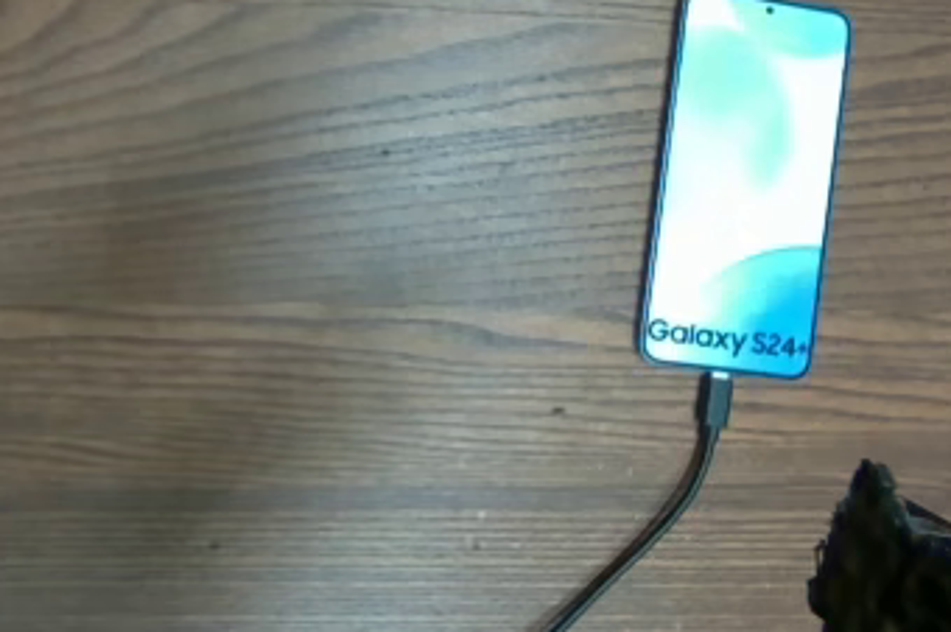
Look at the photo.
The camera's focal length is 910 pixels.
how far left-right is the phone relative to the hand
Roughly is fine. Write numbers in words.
fourteen centimetres right
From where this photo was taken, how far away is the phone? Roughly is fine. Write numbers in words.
thirty-eight centimetres
